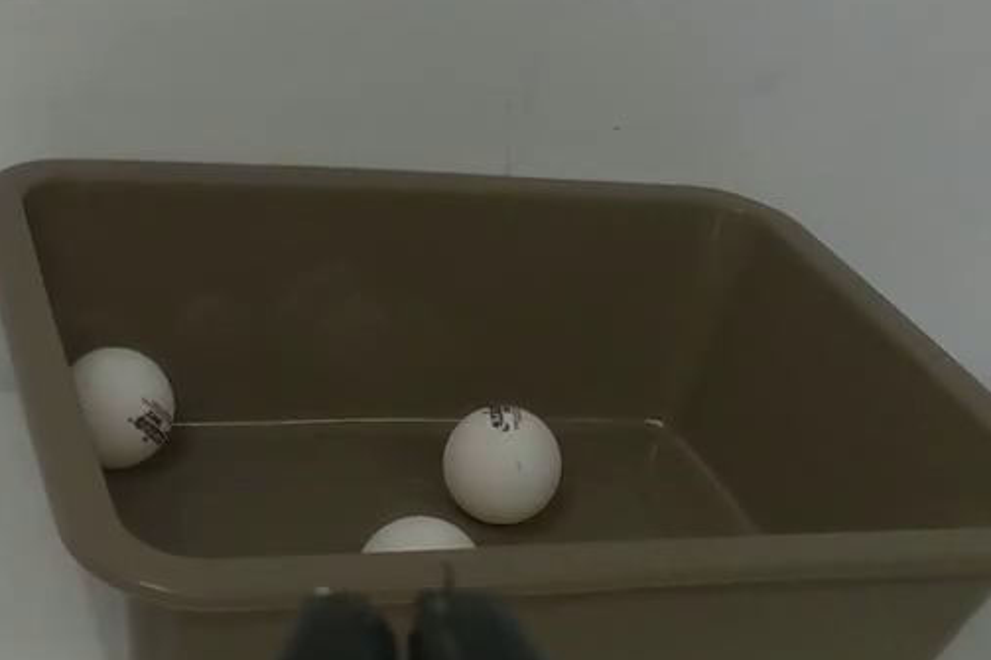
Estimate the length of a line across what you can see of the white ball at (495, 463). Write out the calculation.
True span ~ 3.8 cm
Endpoints: (444, 463), (560, 463)
Span in pixels = 560 - 444 = 116 px
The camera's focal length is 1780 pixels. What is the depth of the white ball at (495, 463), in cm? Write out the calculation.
Distance = focal length * true span / span in pixels = 1780 * 3.8 / 116 = 58.3 cm
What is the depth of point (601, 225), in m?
0.631
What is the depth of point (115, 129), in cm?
58.1
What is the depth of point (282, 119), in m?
0.598
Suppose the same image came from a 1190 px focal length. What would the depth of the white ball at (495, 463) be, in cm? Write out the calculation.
Distance = focal length * true span / span in pixels = 1190 * 3.8 / 116 = 39.0 cm
